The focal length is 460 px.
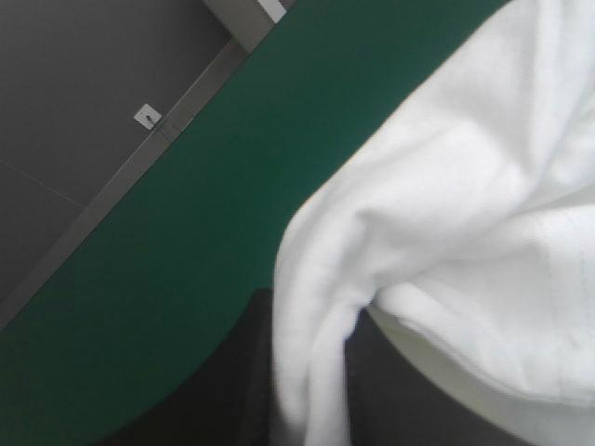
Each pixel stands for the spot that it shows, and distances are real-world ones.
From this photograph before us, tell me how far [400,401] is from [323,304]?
3.2cm

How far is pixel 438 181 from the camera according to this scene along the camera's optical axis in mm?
119

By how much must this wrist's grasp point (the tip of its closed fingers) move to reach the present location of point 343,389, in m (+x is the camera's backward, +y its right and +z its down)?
(0.031, 0.008, 0.005)

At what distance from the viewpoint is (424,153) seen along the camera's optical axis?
0.122m

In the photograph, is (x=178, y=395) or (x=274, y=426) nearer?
(x=178, y=395)

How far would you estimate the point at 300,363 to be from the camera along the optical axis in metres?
0.093

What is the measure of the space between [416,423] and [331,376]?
0.097ft

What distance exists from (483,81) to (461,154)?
0.067 feet

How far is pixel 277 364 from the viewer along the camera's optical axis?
96 millimetres

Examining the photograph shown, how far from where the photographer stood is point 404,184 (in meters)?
0.118

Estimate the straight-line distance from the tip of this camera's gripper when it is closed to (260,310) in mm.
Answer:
22

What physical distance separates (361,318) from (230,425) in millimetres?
44

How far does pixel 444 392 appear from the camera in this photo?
0.074 meters

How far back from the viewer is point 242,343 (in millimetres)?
90

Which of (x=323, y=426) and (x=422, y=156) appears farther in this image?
(x=422, y=156)

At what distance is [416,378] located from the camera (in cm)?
7.8

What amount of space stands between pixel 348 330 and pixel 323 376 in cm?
1.0

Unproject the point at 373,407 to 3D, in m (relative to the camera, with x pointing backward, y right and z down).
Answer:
(-0.070, 0.012, 0.031)

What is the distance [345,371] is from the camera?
9.0 cm

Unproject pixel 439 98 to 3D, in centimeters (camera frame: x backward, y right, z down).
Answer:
(-12.6, 3.9, -2.8)

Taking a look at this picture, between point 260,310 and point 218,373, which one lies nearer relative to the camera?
point 218,373

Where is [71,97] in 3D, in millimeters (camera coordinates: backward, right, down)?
(-1375, -669, -310)
